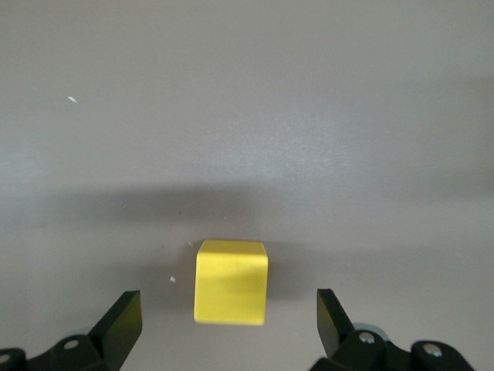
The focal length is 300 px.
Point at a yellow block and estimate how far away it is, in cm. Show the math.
Pixel: (232, 267)
Opposite edges: (229, 323), (232, 241)
Size in the image = √((232 − 229)² + (323 − 241)²) = 82 px
Real size ≈ 6.0 cm
Distance = focal length × real size ÷ size in the image = 300 × 6.0 ÷ 82 = 22.0 cm
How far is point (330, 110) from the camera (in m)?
0.247
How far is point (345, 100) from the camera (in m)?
0.247
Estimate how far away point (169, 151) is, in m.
0.245
